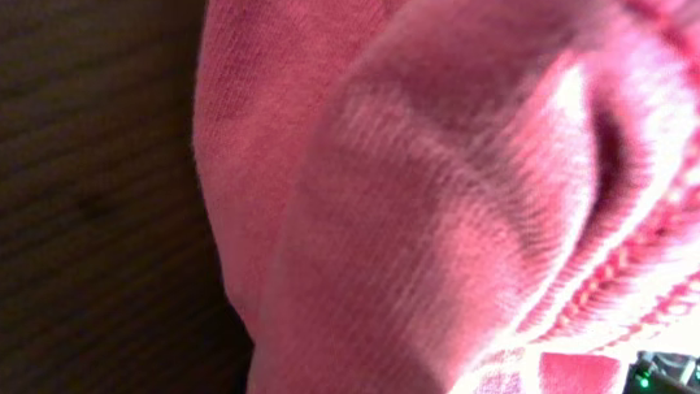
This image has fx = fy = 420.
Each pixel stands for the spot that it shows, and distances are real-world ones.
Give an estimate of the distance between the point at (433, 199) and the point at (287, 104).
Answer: About 29 millimeters.
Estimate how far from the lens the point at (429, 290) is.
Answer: About 70 millimeters.
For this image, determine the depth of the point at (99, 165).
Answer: About 61 millimeters.
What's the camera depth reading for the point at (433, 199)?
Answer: About 66 millimeters.
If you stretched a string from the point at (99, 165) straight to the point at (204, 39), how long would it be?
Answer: About 25 millimeters.
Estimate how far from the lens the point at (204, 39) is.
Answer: About 65 millimeters.
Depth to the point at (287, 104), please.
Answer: About 72 millimeters.
